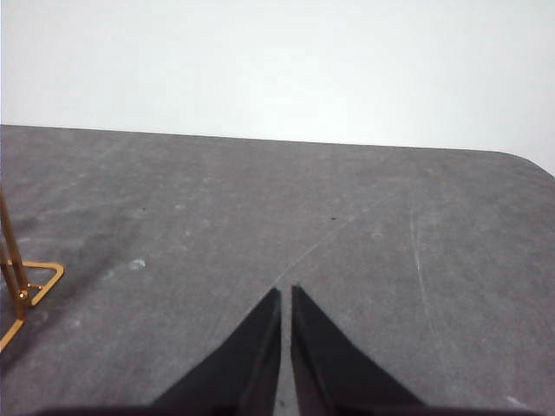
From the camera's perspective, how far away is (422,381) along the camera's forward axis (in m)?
0.271

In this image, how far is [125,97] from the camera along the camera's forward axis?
0.690m

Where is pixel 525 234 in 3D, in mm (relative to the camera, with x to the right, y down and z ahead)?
(283, 33, 461)

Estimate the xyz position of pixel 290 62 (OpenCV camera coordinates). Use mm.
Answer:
(9, -242, 658)

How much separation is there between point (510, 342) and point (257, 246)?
23.7cm

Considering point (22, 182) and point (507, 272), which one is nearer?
point (507, 272)

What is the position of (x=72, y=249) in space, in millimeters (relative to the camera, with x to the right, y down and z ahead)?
(-207, 41, 384)

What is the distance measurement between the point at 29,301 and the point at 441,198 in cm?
48.3

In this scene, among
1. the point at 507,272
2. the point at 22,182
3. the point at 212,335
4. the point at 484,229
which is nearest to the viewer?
the point at 212,335

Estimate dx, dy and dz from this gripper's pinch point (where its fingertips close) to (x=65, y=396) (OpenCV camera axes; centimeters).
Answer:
(-13.8, 8.9, 12.2)

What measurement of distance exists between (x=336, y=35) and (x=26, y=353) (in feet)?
1.939

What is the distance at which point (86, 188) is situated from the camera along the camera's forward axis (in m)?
0.502

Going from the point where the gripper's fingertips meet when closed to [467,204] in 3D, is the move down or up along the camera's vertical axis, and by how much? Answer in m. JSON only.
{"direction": "up", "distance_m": 0.033}

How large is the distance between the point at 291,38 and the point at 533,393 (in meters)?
0.573

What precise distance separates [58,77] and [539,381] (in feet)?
2.550

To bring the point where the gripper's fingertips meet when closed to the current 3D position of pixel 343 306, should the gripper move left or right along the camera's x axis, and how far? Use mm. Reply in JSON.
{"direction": "right", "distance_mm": 50}

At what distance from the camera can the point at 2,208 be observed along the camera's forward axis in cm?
26.9

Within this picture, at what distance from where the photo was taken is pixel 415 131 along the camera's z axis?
70.7 cm

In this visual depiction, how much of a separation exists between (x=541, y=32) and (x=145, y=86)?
66.1 cm

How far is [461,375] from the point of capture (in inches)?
10.91

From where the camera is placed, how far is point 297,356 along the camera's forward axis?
0.350 ft

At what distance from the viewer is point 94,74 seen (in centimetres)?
67.4

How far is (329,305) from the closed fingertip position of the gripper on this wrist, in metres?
0.221

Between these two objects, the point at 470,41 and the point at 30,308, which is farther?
the point at 470,41

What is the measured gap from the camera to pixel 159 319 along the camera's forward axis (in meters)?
0.308

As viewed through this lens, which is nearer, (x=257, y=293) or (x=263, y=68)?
(x=257, y=293)

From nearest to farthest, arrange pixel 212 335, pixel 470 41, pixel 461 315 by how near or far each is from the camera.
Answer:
pixel 212 335
pixel 461 315
pixel 470 41
